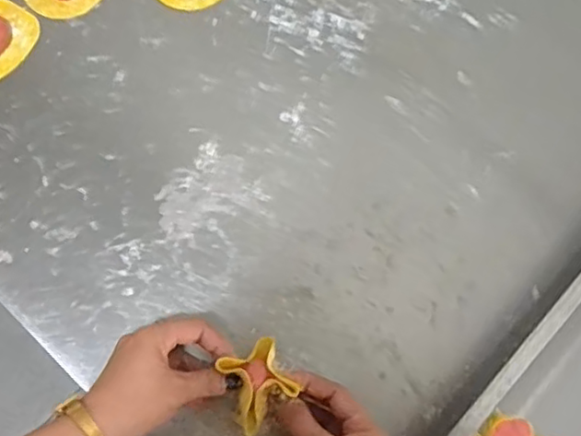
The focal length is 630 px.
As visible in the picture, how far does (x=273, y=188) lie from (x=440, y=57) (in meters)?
0.186

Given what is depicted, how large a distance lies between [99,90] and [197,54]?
0.091 meters

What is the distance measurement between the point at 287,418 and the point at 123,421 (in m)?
0.116

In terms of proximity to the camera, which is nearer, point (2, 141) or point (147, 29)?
point (2, 141)

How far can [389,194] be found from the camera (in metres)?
0.551

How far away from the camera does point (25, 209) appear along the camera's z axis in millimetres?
496

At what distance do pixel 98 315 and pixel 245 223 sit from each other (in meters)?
0.141

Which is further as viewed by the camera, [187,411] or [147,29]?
[147,29]

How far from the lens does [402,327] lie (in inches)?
20.47

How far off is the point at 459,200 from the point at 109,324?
30.3 centimetres

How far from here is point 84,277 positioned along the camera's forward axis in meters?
0.486

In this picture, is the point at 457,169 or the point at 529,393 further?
the point at 457,169

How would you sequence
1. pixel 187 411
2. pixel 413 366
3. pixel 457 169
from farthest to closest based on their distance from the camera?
pixel 457 169 → pixel 413 366 → pixel 187 411

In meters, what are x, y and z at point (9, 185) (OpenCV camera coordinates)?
(-0.234, -0.028, 0.499)

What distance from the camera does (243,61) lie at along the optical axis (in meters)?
0.566

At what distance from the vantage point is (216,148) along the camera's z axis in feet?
1.769

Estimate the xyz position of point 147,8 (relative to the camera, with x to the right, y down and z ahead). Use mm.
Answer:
(-128, -184, 569)

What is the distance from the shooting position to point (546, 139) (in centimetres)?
58.7

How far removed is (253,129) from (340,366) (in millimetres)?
209

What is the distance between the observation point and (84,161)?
1.694 ft

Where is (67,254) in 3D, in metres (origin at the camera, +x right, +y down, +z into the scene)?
(-0.181, 0.029, 0.490)

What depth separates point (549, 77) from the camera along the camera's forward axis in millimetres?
600

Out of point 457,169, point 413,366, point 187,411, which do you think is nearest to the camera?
point 187,411
